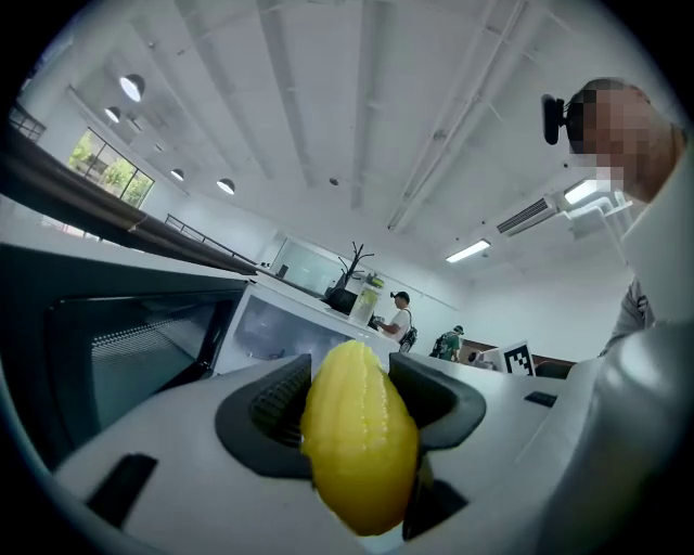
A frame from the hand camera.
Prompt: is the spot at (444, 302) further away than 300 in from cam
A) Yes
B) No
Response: B)

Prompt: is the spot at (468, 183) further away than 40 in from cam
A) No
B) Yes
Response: B)

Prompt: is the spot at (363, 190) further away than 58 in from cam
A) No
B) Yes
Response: B)

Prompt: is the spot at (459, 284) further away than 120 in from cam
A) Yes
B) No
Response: A)

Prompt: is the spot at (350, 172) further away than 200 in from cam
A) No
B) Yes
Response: A)

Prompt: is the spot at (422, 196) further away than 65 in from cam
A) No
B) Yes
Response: B)

